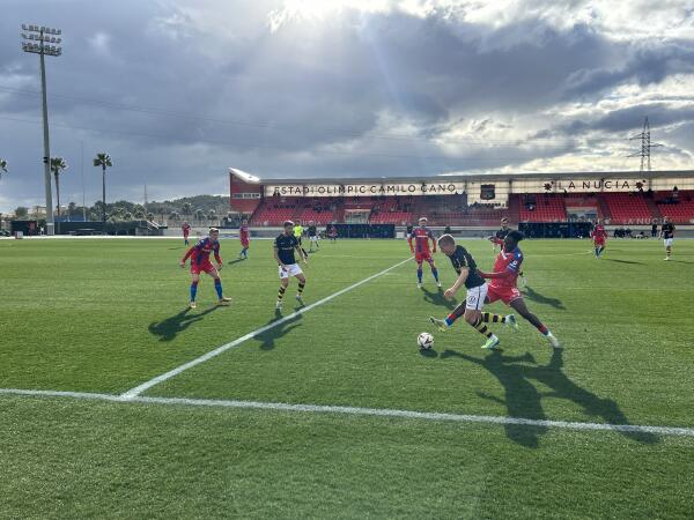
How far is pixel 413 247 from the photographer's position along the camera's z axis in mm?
18516

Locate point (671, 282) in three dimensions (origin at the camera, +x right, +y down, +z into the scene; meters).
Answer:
(10.30, 0.72, 15.31)

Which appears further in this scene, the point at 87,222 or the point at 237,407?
the point at 87,222

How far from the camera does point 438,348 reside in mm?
7609

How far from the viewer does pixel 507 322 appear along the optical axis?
28.8ft

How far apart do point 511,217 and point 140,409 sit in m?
72.1

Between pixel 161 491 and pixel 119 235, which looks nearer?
pixel 161 491

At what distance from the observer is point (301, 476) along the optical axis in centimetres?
372

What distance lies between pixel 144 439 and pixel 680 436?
488cm

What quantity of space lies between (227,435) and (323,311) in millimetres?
6371

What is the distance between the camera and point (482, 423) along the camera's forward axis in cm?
466

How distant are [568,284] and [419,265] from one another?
4708mm

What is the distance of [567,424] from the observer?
15.2 ft

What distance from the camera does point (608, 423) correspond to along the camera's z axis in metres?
4.69

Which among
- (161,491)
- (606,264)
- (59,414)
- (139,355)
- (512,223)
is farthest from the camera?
(512,223)

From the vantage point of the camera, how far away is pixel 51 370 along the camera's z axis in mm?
6441

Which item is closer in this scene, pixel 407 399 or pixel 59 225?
pixel 407 399

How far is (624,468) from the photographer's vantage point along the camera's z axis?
383 cm

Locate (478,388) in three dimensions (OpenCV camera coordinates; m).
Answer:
(1.55, 1.52, 5.68)

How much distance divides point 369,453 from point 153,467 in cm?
176

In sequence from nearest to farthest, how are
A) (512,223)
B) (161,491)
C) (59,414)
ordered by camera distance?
(161,491), (59,414), (512,223)

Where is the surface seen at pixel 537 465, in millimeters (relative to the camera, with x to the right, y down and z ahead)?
(1529, 1650, 3875)

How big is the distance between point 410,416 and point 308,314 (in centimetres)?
579
